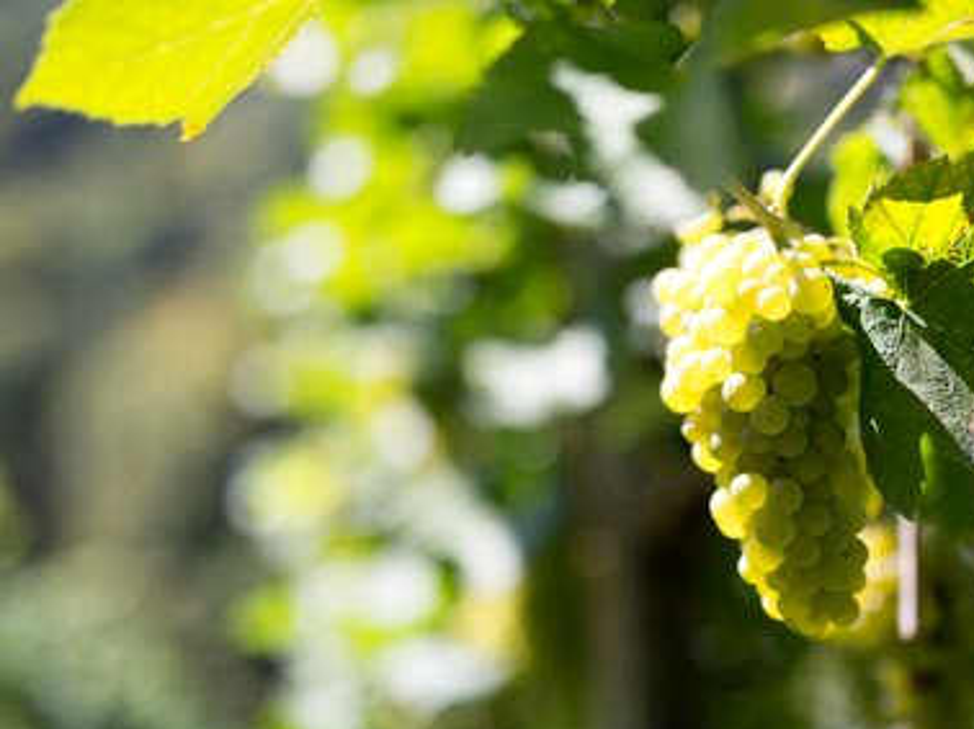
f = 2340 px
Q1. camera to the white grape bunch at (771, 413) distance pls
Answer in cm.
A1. 81.9 cm.

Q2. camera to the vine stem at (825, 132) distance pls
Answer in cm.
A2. 81.8 cm.

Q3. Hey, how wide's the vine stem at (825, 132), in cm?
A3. 0.5 cm.

